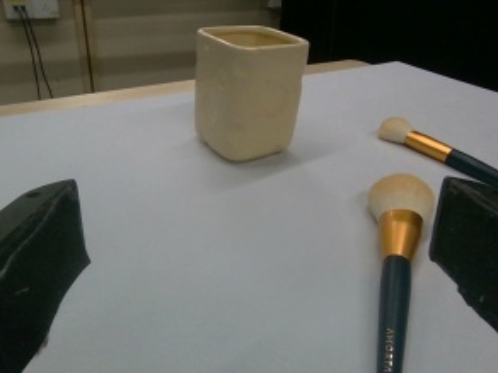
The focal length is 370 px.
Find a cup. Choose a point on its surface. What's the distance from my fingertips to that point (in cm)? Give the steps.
Where the fingertips would meet: at (252, 193), depth ≈ 11.4 cm
Cup: at (251, 92), depth ≈ 30.8 cm
Forward = object depth - fingertip depth = 30.8 - 11.4 = 19.4 cm
Right of the fingertips ≈ 1.6 cm
Down from the fingertips ≈ -7.1 cm
Straight-line distance = √(forward² + right² + down²) = √(19.4² + 1.6² + (-7.1)²) = 20.7 cm
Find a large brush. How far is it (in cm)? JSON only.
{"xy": [398, 246], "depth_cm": 23.6}
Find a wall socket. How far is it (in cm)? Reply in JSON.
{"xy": [31, 5], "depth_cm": 125.4}
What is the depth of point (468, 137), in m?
0.436
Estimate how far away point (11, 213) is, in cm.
6.9
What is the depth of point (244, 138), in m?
0.331
